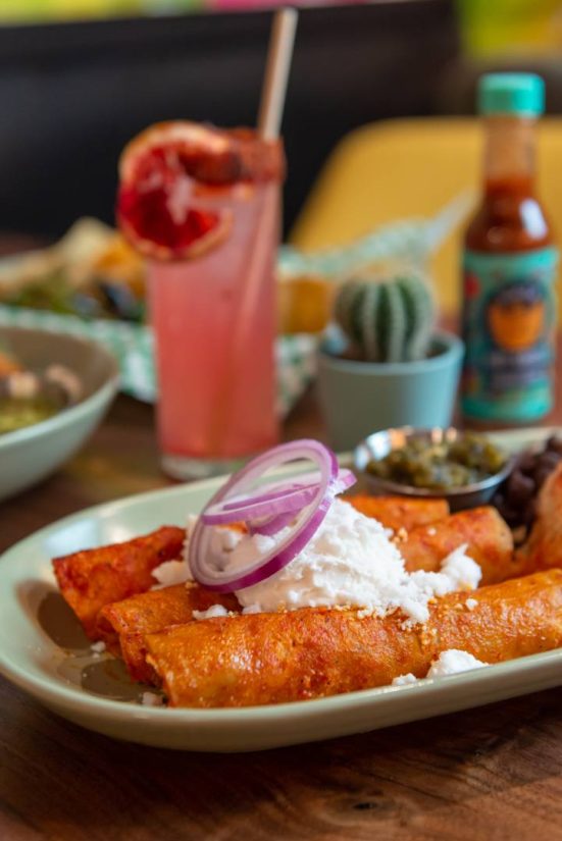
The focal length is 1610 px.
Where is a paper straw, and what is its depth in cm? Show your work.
Position in the image: (264, 222)
Opposite edges: (218, 449), (289, 8)
Size in the image = √((289 - 218)² + (449 - 8)²) = 447 px
Physical size ≈ 19.0 cm
Depth = focal length · physical size / size in the image = 1610 · 19.0 / 447 = 68.4 cm
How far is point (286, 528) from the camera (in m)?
0.549
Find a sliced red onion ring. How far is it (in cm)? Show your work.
Position in the image: (293, 536)
Opposite edges: (203, 583), (329, 451)
Size in the image = √((329 - 203)² + (583 - 451)²) = 182 px
Physical size ≈ 6.2 cm
Depth = focal length · physical size / size in the image = 1610 · 6.2 / 182 = 54.8 cm
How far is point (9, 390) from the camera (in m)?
0.751
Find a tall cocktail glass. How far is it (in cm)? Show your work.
Position in the image: (206, 285)
Opposite edges: (197, 123), (221, 469)
Size in the image = √((221 - 197)² + (469 - 123)²) = 347 px
Physical size ≈ 15.1 cm
Depth = focal length · physical size / size in the image = 1610 · 15.1 / 347 = 70.1 cm
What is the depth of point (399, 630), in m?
0.521
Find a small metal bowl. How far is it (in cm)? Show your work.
Position in the image: (428, 436)
Opposite edges: (355, 449), (496, 487)
Size in the image = √((496 - 355)² + (487 - 449)²) = 146 px
Physical size ≈ 5.9 cm
Depth = focal length · physical size / size in the image = 1610 · 5.9 / 146 = 65.1 cm
